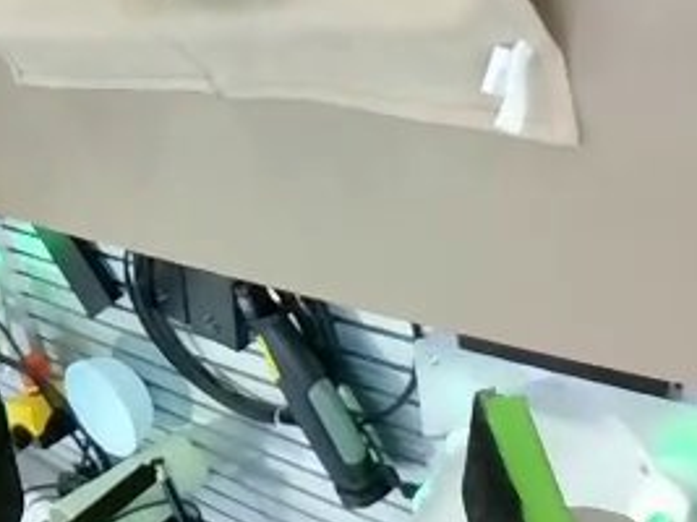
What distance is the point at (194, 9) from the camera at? 44.1 centimeters, roughly.
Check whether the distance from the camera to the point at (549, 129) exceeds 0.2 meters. yep
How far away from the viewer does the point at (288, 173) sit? That's 49.1 centimeters.
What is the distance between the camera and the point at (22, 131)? Close to 64.4 centimeters.
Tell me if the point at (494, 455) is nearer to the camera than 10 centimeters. nope
